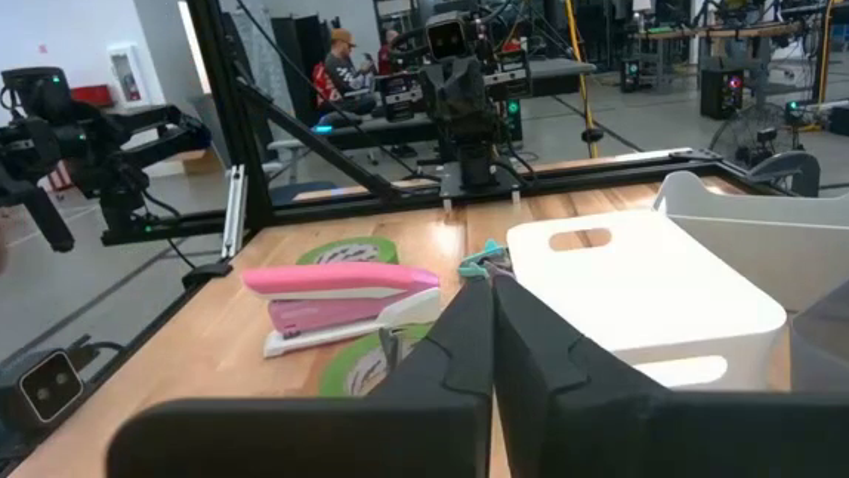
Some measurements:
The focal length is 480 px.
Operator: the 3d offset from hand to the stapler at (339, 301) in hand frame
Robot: 106 mm left, 167 mm down and 277 mm forward
